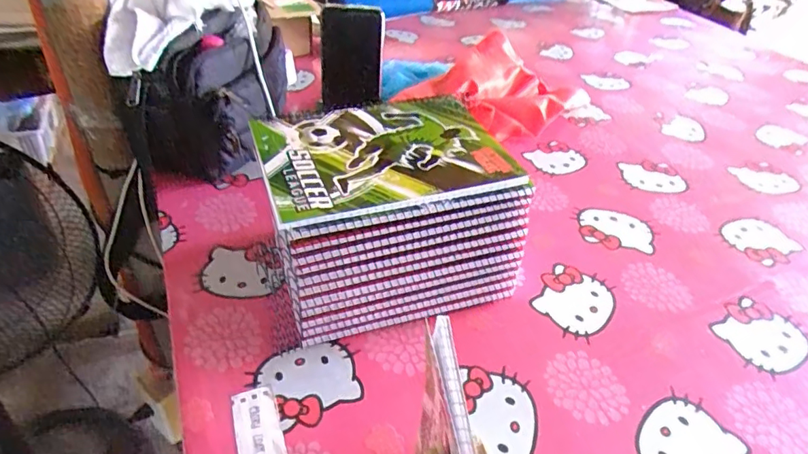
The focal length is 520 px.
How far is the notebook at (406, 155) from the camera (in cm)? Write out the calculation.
Endpoints: (272, 210), (528, 174)
True size ≈ 21.4 cm
Size in the image = sqrt((528 - 272)^2 + (210 - 174)^2) = 259 px
Depth = focal length * true size / size in the image = 520 * 21.4 / 259 = 43.0 cm
